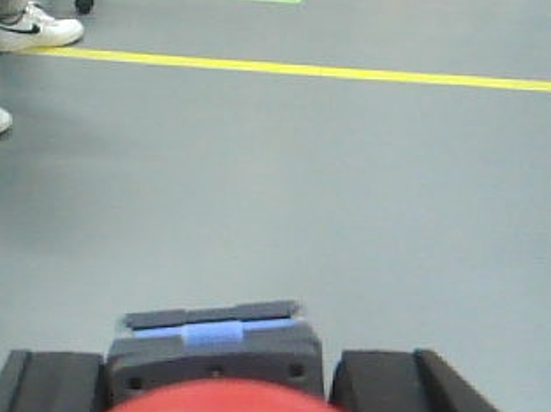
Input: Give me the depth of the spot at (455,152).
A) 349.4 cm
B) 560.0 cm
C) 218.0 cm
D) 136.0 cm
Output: C) 218.0 cm
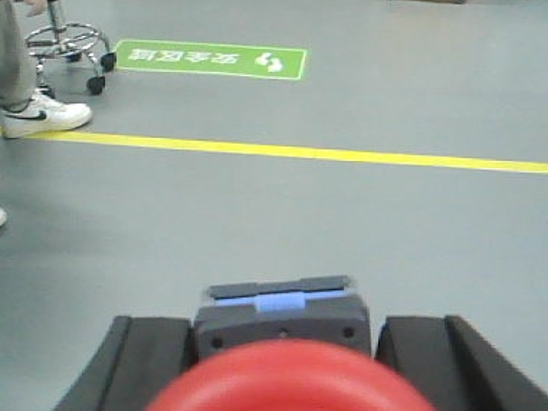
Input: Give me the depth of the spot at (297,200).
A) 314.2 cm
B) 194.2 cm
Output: B) 194.2 cm
